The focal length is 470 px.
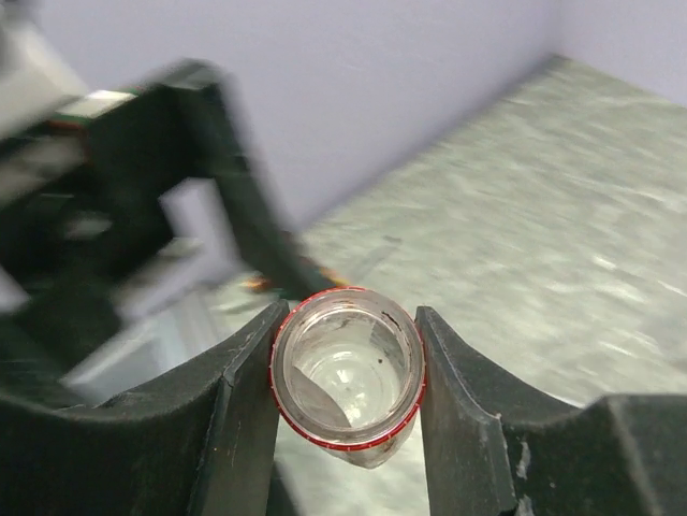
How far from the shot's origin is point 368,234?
0.669 metres

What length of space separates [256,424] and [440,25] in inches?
26.19

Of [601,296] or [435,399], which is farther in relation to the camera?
[601,296]

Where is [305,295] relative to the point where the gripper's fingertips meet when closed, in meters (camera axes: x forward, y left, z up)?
(0.071, 0.021, 0.001)

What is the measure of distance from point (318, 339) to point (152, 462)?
2.70 inches

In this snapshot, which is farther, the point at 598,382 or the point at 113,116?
the point at 598,382

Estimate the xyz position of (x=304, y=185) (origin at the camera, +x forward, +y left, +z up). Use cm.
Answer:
(69.2, 5.7, 10.7)

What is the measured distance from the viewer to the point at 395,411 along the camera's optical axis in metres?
0.117

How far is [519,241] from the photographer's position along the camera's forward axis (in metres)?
0.579

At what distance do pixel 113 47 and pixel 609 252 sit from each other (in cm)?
58.9

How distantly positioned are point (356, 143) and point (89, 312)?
546mm

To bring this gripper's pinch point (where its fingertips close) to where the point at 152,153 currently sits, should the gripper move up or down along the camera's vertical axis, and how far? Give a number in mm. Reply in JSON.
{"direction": "up", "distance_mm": 60}

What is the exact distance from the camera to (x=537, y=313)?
0.516 m

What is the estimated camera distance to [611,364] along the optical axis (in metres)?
0.458

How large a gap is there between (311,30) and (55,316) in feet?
1.609

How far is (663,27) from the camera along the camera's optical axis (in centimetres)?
59.2

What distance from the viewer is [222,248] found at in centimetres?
69.9

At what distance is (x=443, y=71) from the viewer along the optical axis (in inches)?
27.12

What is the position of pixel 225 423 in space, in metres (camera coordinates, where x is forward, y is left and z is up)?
(0.086, 0.021, -0.030)

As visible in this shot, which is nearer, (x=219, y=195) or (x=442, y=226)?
(x=219, y=195)

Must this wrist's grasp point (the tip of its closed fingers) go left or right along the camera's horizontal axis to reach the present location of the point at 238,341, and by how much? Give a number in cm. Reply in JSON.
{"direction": "left", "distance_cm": 2.7}

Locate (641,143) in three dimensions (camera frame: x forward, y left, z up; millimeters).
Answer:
(603, -404, 155)

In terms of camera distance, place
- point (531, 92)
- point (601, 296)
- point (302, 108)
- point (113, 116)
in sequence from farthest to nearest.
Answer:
point (531, 92), point (302, 108), point (601, 296), point (113, 116)

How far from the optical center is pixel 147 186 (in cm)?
19.6

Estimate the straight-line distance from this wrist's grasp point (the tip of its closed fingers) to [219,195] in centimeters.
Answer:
9.8

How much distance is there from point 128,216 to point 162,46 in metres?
0.389

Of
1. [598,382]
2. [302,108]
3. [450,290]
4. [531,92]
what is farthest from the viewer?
[531,92]
